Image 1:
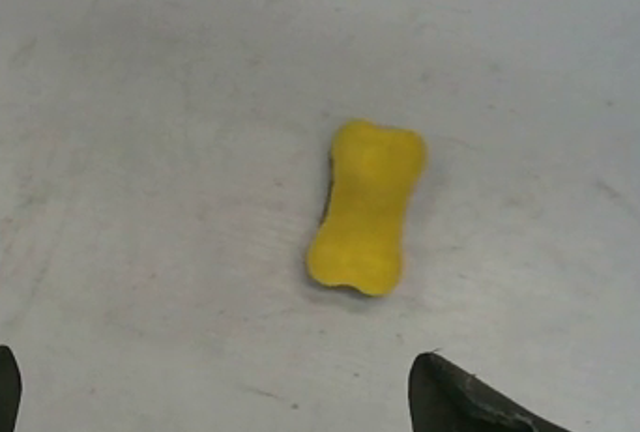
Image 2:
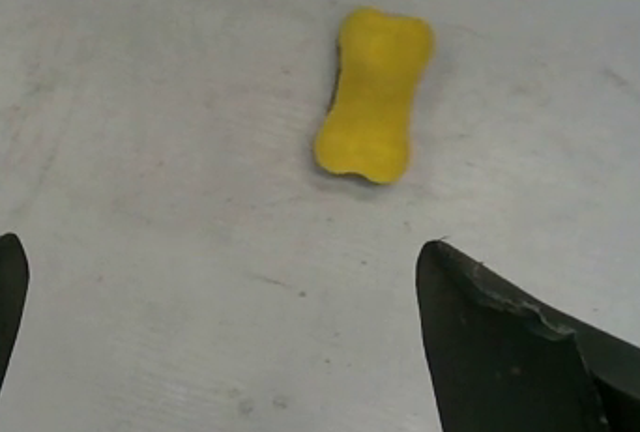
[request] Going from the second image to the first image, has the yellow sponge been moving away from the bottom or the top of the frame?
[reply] the top
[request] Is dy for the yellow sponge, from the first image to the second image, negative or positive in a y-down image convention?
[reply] negative
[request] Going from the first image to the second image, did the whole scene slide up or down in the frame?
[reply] up
